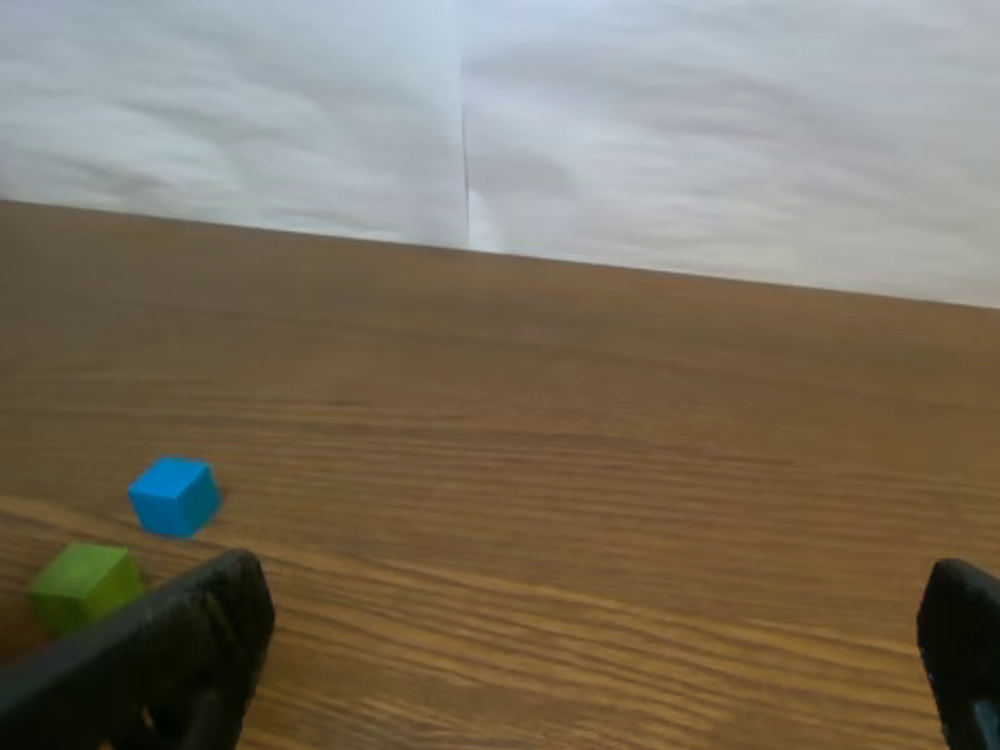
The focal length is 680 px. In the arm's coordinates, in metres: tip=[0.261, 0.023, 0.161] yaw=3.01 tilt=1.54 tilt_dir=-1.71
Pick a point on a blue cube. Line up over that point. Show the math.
Blue cube: pixel (173, 492)
Spot straight below the gripper: below the image
Error right in the image ~ -0.196 m
Error up in the image ~ 0.179 m
Image right, in the arm's axes = (cos(yaw), sin(yaw)) = (cos(3.01), sin(3.01)) = (-0.991, 0.131)
Image up, in the arm's axes = (-sin(yaw), cos(yaw)) = (-0.131, -0.991)
Move = error right * image right + error up * image up = -0.196 * (-0.991, 0.131) + 0.179 * (-0.131, -0.991) = (0.171, -0.203) m
Goal = tip + move = (0.261, 0.023) + (0.171, -0.203) = (0.432, -0.180) m
Distance to move = sqrt(0.171**2 + (-0.203)**2) = 0.265 m
Already lined up (within 0.02 m)? 0.265 >= 0.02, so no
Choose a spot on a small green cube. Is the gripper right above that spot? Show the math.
Small green cube: pixel (86, 582)
Spot straight below the gripper: below the image
Error right in the image ~ -0.199 m
Error up in the image ~ 0.120 m
Image right, in the arm's axes = (cos(yaw), sin(yaw)) = (cos(3.01), sin(3.01)) = (-0.991, 0.131)
Image up, in the arm's axes = (-sin(yaw), cos(yaw)) = (-0.131, -0.991)
Move = error right * image right + error up * image up = -0.199 * (-0.991, 0.131) + 0.120 * (-0.131, -0.991) = (0.181, -0.145) m
Goal = tip + move = (0.261, 0.023) + (0.181, -0.145) = (0.442, -0.122) m
Distance to move = sqrt(0.181**2 + (-0.145)**2) = 0.232 m
Lined up (within 0.02 m)? 0.232 >= 0.02, so no
